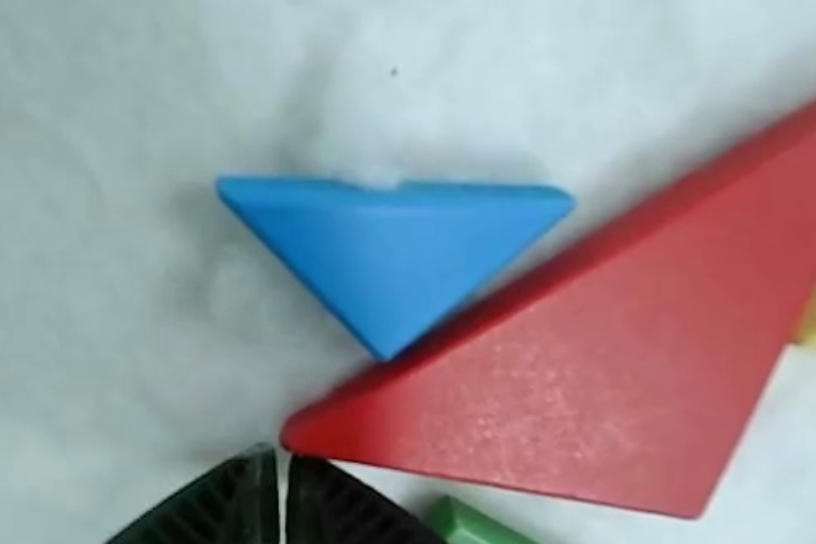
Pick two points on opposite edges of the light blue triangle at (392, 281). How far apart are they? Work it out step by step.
Real size ≈ 2.4 cm
Edges: (390, 357), (395, 187)
Apparent size = sqrt((395 - 390)^2 + (357 - 187)^2) = 170 px
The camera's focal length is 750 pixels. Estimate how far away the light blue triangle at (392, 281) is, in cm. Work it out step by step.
Depth = focal length * real size / apparent size = 750 * 2.4 / 170 = 10.6 cm
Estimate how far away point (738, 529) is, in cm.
13.2
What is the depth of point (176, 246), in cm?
11.0
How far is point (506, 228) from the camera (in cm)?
10.2
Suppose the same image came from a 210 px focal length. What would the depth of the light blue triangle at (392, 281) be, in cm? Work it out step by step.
Depth = focal length * real size / apparent size = 210 * 2.4 / 170 = 3.0 cm
